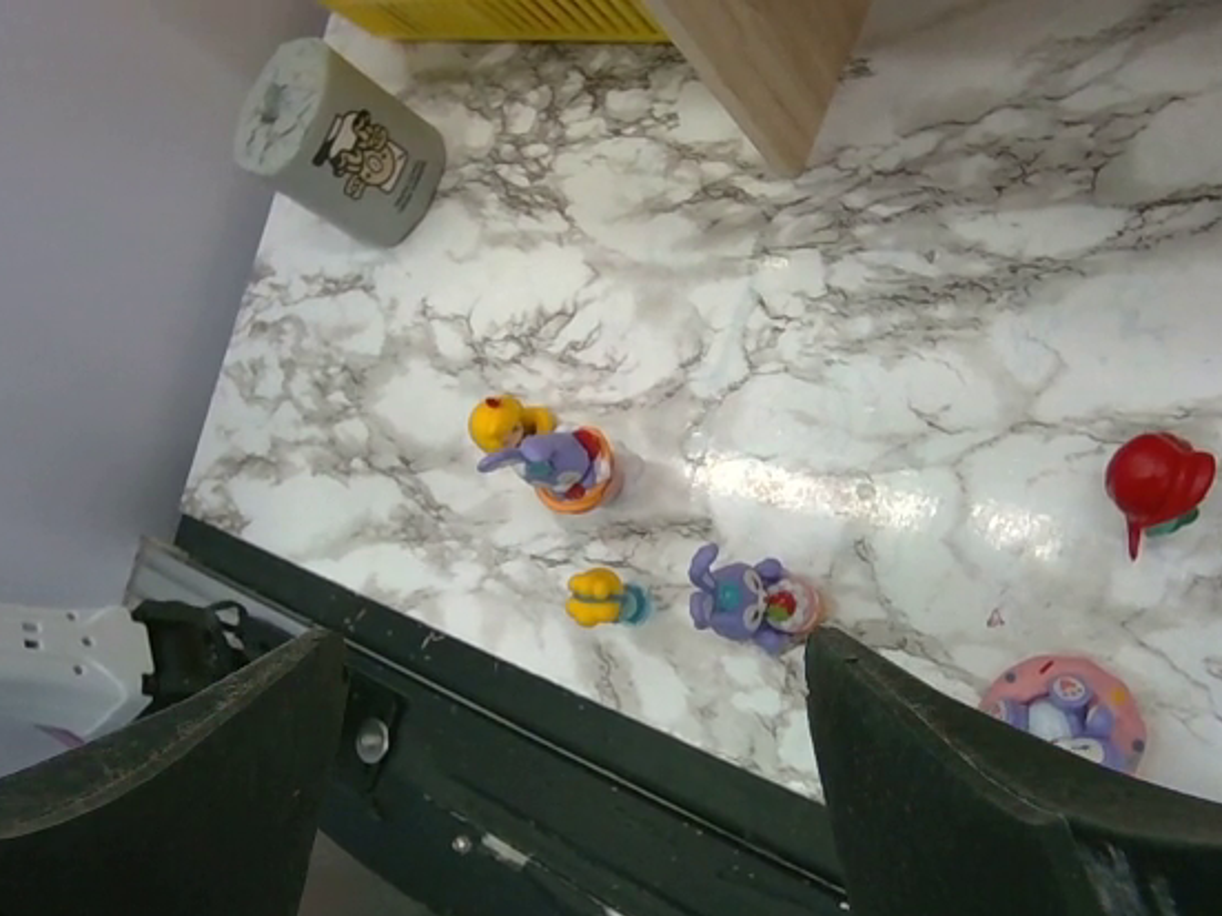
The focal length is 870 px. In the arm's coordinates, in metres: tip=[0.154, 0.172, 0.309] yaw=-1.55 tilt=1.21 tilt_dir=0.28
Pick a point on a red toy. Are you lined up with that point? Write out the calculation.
Red toy: pixel (1161, 475)
Spot straight below the gripper: (968, 715)
Offset right in the picture: about 0.089 m
Offset up in the picture: about 0.082 m
Picture right, in the arm's axes = (cos(yaw), sin(yaw)) = (cos(-1.55), sin(-1.55)) = (0.021, -1.000)
Picture up, in the arm's axes = (-sin(yaw), cos(yaw)) = (1.000, 0.021)
Move = offset right * picture right + offset up * picture up = 0.089 * (0.021, -1.000) + 0.082 * (1.000, 0.021) = (0.084, -0.087) m
Goal = tip + move = (0.154, 0.172) + (0.084, -0.087) = (0.238, 0.085) m
Distance to move = sqrt(0.084^2 + (-0.087)^2) = 0.121 m
Lined up (within 0.02 m)? 0.121 >= 0.02, so no
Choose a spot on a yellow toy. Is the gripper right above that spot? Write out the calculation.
Yellow toy: pixel (500, 422)
Spot straight below the gripper: (968, 715)
Offset right in the picture: about -0.229 m
Offset up in the picture: about 0.176 m
Picture right, in the arm's axes = (cos(yaw), sin(yaw)) = (cos(-1.55), sin(-1.55)) = (0.021, -1.000)
Picture up, in the arm's axes = (-sin(yaw), cos(yaw)) = (1.000, 0.021)
Move = offset right * picture right + offset up * picture up = -0.229 * (0.021, -1.000) + 0.176 * (1.000, 0.021) = (0.171, 0.233) m
Goal = tip + move = (0.154, 0.172) + (0.171, 0.233) = (0.325, 0.405) m
Distance to move = sqrt(0.171^2 + 0.233^2) = 0.289 m
Lined up (within 0.02 m)? 0.289 >= 0.02, so no
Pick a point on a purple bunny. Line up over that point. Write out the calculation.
Purple bunny: pixel (559, 464)
Spot straight below the gripper: (968, 715)
Offset right in the picture: about -0.173 m
Offset up in the picture: about 0.134 m
Picture right, in the arm's axes = (cos(yaw), sin(yaw)) = (cos(-1.55), sin(-1.55)) = (0.021, -1.000)
Picture up, in the arm's axes = (-sin(yaw), cos(yaw)) = (1.000, 0.021)
Move = offset right * picture right + offset up * picture up = -0.173 * (0.021, -1.000) + 0.134 * (1.000, 0.021) = (0.130, 0.176) m
Goal = tip + move = (0.154, 0.172) + (0.130, 0.176) = (0.284, 0.348) m
Distance to move = sqrt(0.130^2 + 0.176^2) = 0.219 m
Lined up before the move (within 0.02 m)? 0.219 >= 0.02, so no
